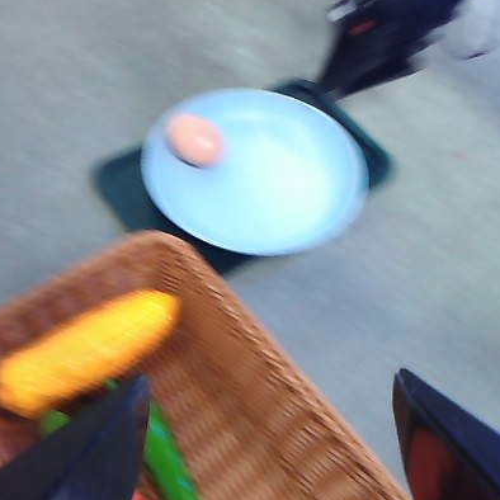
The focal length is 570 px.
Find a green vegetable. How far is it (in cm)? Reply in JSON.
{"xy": [169, 477], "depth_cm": 37.6}
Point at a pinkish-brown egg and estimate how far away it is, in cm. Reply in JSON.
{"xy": [194, 138], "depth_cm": 54.7}
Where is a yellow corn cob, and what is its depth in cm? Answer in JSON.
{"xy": [85, 353], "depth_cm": 40.0}
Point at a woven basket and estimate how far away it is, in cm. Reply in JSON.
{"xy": [237, 388], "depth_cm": 43.5}
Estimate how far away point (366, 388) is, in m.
0.471
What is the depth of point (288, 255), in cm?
53.4
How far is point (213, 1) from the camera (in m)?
0.736
